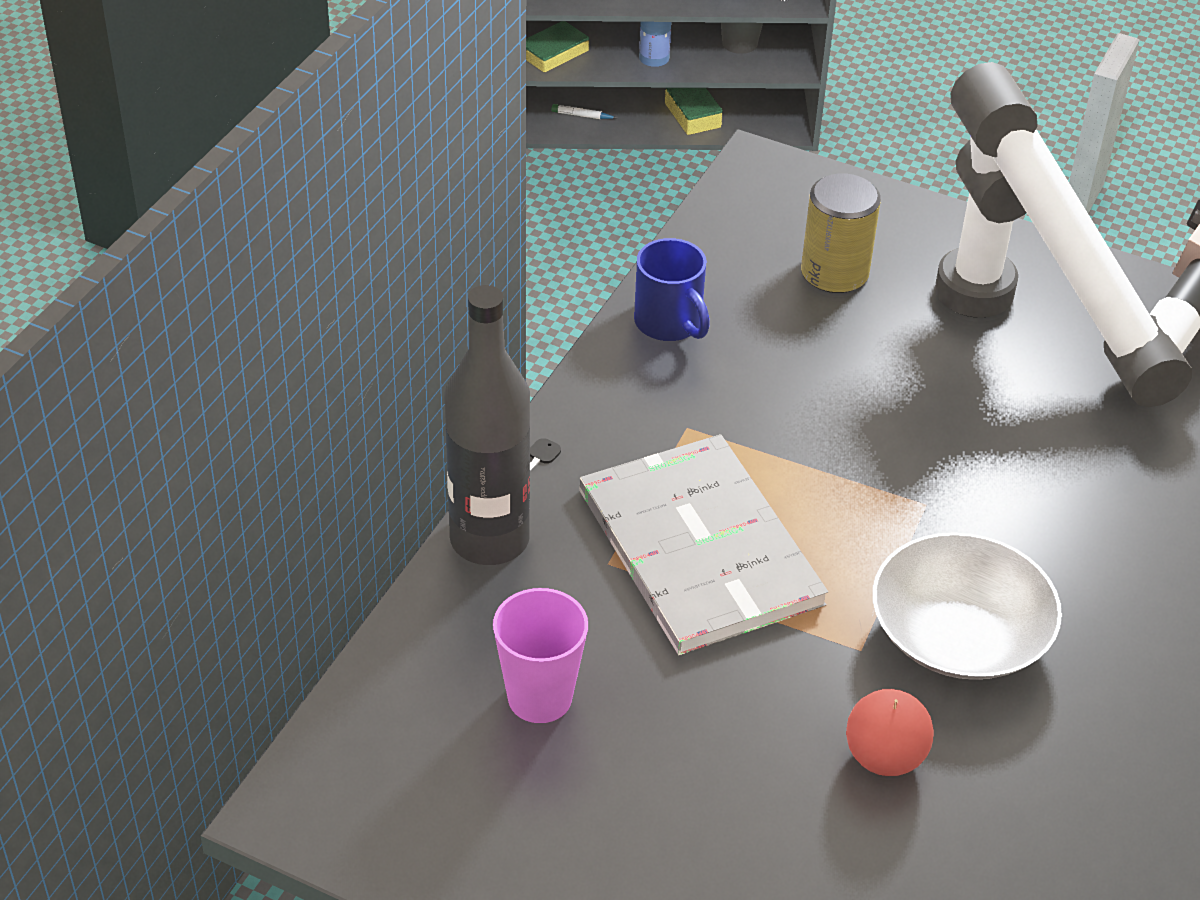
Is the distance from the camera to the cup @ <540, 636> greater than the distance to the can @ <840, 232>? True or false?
False.
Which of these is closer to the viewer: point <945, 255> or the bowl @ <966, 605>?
Depth-wise, of point <945, 255> and the bowl @ <966, 605>, the nearer is the bowl @ <966, 605>.
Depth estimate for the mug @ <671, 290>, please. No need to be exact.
The distance between the lens and the mug @ <671, 290> is 7 feet.
